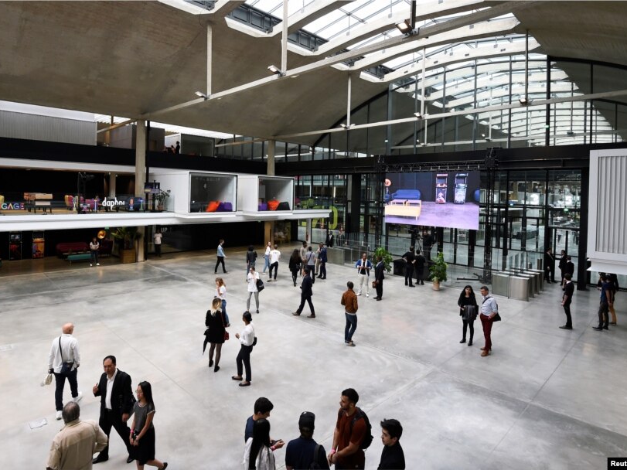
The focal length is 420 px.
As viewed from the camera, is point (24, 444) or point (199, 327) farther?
point (199, 327)

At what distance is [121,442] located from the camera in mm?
5425

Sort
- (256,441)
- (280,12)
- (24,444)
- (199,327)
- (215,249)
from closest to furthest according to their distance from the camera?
(256,441), (24,444), (199,327), (280,12), (215,249)

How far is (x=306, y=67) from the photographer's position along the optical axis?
1125 centimetres

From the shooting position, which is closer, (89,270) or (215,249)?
(89,270)

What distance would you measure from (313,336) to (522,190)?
13297 mm

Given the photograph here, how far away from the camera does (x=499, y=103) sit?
20.3 metres

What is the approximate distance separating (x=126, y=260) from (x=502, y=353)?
1691 cm

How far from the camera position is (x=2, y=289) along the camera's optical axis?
13.7 meters

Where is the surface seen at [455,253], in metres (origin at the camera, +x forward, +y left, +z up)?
(20.52, -6.72, -0.87)

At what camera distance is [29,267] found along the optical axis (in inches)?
702

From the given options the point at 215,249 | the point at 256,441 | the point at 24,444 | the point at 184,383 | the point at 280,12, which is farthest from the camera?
the point at 215,249

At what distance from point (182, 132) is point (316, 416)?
22.4 metres

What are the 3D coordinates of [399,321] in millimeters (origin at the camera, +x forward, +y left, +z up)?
(11531, -2292, -2324)

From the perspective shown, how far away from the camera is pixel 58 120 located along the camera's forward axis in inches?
774

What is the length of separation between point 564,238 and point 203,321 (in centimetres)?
1561

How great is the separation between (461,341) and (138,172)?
670 inches

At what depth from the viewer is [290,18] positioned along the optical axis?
1543 centimetres

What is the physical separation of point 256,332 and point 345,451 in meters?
6.14

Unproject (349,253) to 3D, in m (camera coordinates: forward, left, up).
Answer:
(21.50, -1.81, -0.96)

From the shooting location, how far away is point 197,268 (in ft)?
61.8

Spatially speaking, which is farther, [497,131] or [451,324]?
[497,131]

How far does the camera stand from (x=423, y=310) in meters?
12.8
